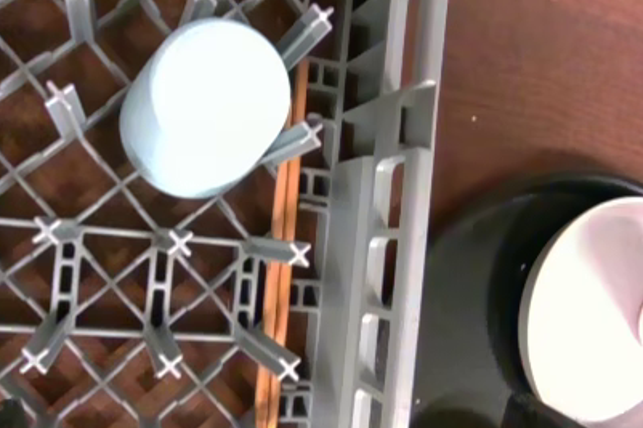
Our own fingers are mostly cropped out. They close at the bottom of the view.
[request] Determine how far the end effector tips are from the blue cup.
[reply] 140mm
